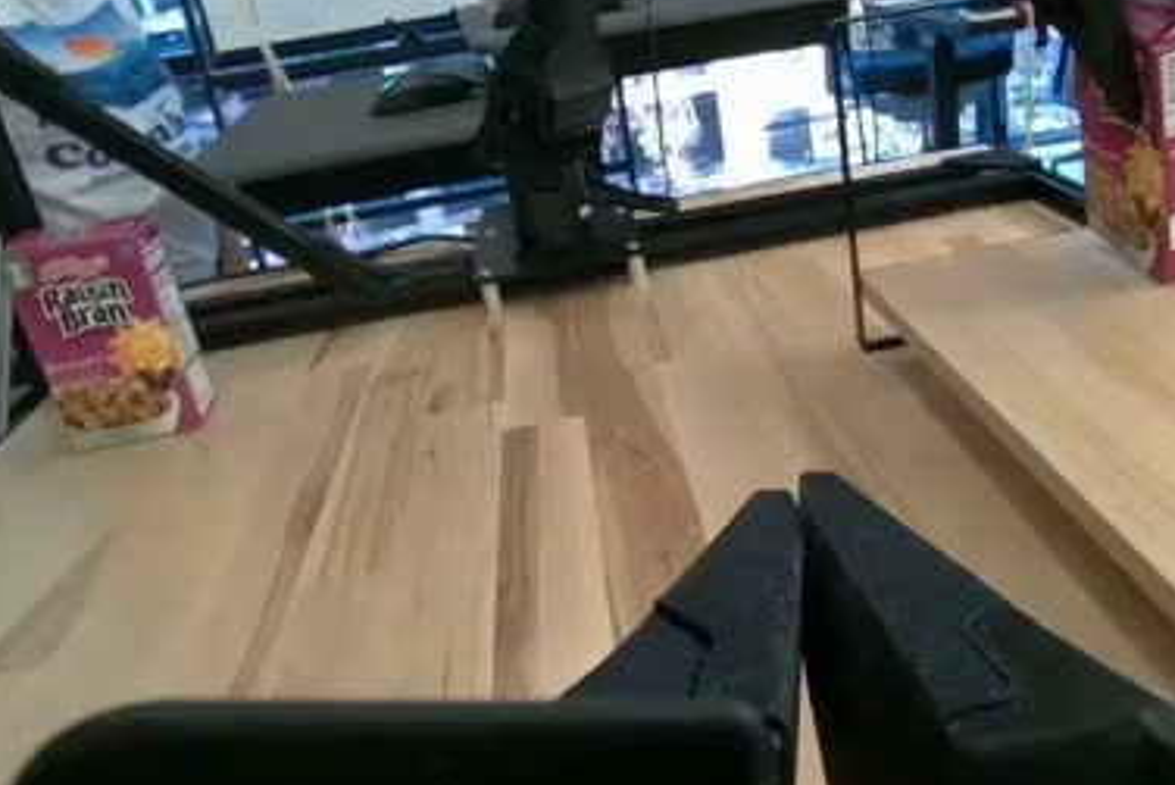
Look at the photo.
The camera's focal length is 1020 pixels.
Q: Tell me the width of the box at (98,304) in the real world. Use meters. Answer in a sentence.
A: To fit around the box at (98,304), the fingers should spread 0.084m.
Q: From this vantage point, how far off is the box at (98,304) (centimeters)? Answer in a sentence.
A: From the lens, the box at (98,304) is about 56.6cm away.
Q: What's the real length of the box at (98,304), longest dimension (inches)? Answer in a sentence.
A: In the real world, the longest dimension of the box at (98,304) is about 4.8in.
